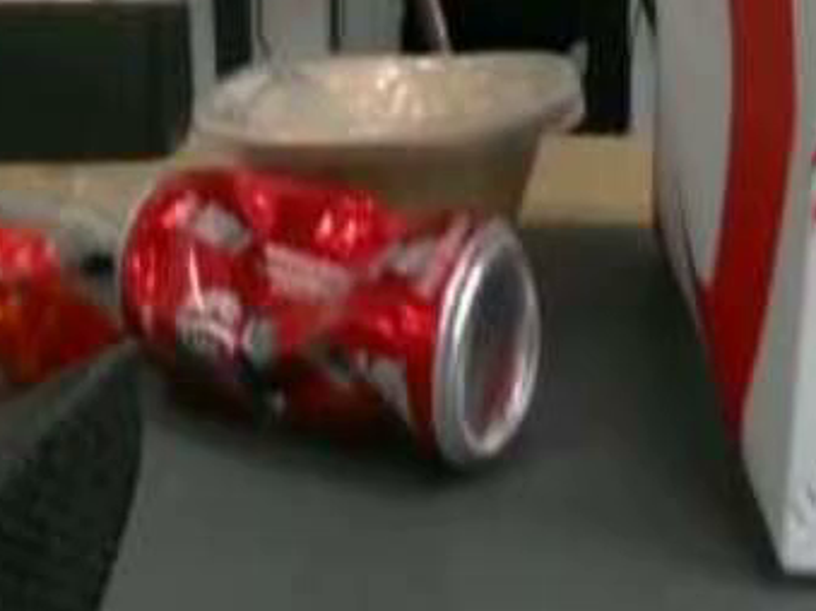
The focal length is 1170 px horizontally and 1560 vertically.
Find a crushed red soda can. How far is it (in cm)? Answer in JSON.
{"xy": [326, 309], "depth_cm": 34.7}
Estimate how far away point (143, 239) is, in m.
0.392
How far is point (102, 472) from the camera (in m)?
0.112
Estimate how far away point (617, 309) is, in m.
0.489
